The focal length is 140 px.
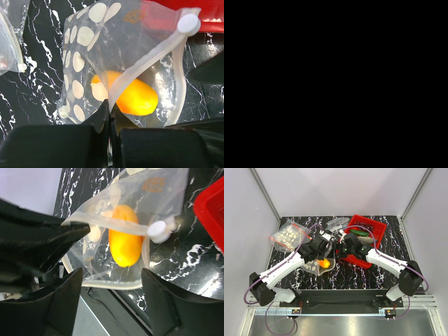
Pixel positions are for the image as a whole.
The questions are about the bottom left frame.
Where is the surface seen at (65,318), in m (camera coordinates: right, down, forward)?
(-0.033, 0.044, 0.093)

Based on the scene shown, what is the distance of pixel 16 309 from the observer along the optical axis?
47 mm

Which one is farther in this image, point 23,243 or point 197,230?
point 197,230

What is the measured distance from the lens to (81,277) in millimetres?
139

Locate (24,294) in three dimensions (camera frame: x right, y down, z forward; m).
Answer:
(-0.092, 0.042, 0.141)

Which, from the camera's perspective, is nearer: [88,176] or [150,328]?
[150,328]

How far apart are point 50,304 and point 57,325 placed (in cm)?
1.8

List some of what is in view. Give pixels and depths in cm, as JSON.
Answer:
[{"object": "fruit", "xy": [124, 245], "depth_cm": 21.4}]

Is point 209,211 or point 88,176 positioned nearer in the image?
point 209,211

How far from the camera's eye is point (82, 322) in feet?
1.714

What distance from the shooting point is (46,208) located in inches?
24.19

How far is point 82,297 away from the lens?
19.68 inches

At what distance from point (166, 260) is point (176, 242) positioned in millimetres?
44

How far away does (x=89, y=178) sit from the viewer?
417mm

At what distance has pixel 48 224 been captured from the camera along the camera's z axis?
0.437 feet

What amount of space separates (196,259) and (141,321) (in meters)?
0.202

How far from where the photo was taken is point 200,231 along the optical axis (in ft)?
0.796

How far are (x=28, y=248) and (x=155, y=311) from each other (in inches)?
4.44
